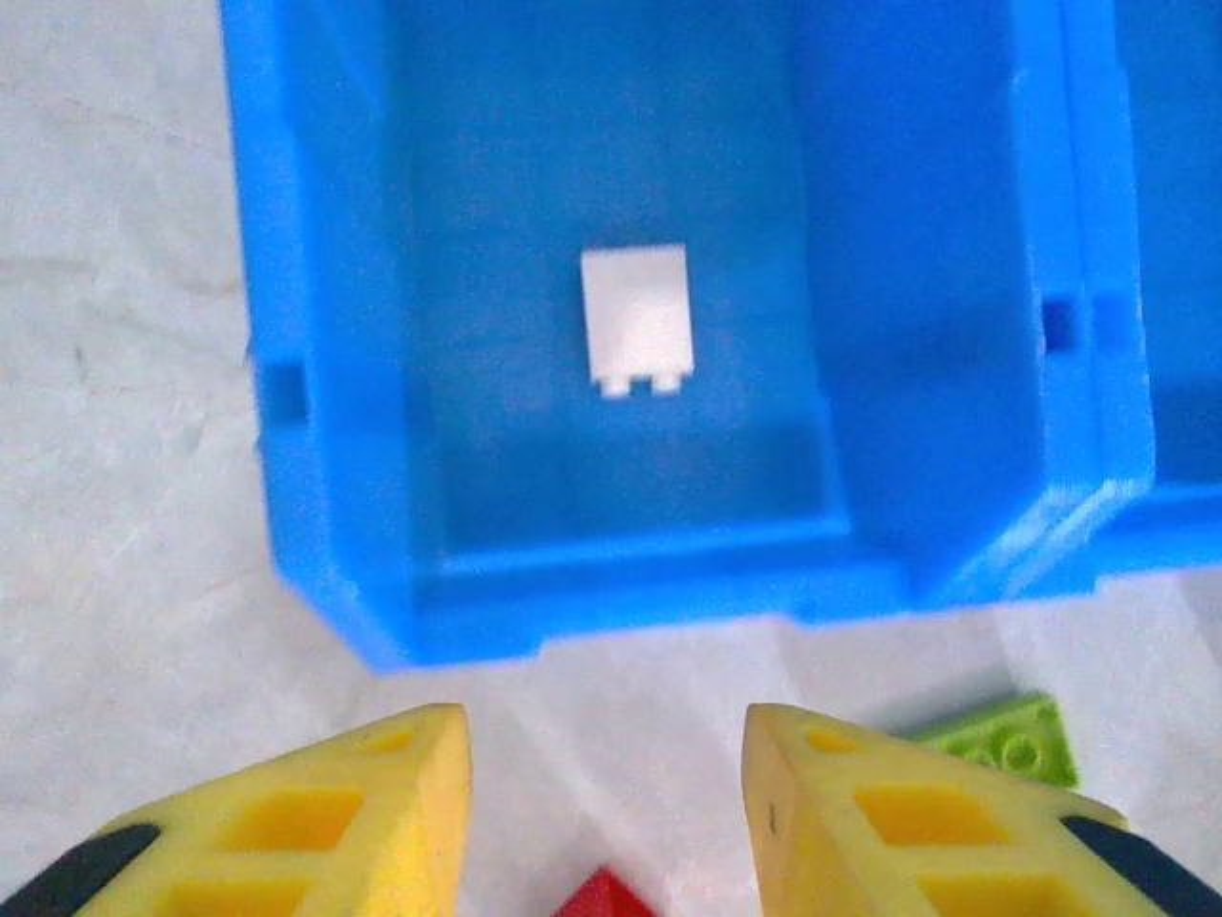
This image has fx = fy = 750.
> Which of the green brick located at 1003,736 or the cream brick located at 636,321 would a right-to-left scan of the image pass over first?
the green brick
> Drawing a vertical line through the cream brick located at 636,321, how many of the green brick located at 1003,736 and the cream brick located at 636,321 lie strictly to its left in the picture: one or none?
none
